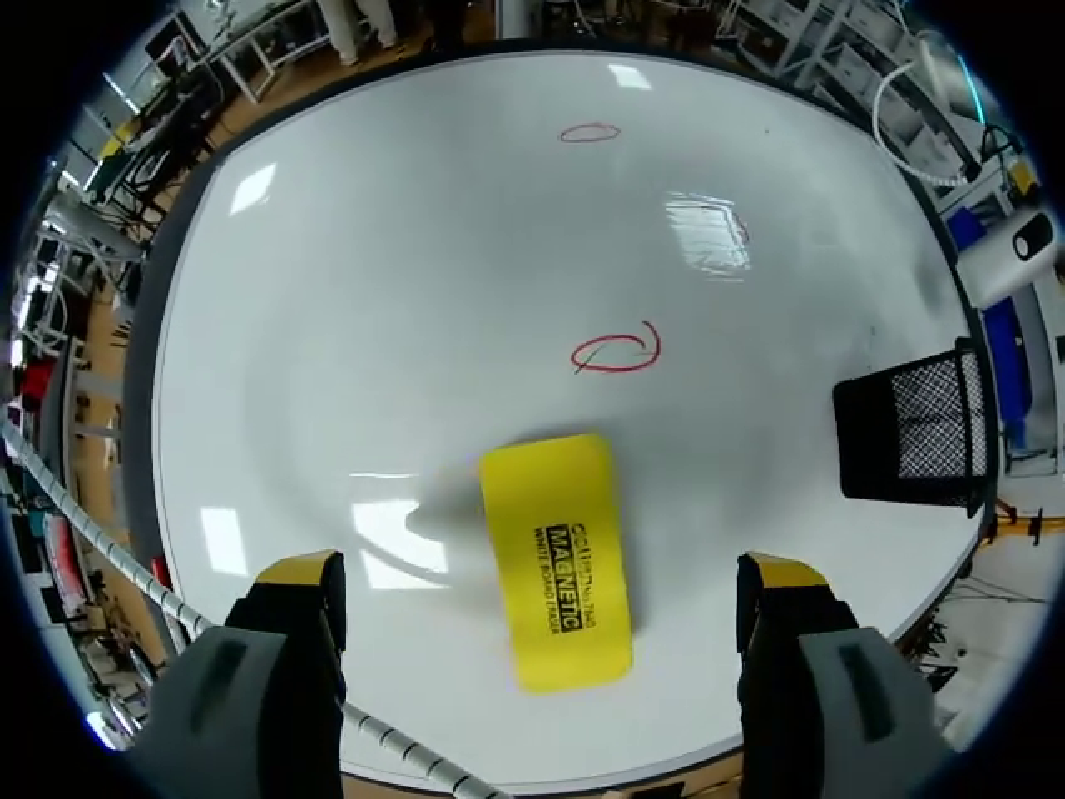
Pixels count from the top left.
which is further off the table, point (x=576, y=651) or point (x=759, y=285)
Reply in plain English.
Point (x=576, y=651) is higher.
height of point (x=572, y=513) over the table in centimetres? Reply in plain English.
It's 2.8 centimeters up.
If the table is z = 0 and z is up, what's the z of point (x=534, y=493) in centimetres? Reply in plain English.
It's 2.7 centimeters up.
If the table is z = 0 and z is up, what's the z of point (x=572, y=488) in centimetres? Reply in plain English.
Its height is 2.7 centimeters.
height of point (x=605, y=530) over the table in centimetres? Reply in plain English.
It's 2.8 centimeters up.
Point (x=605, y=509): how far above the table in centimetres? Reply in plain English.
It's 2.8 centimeters up.
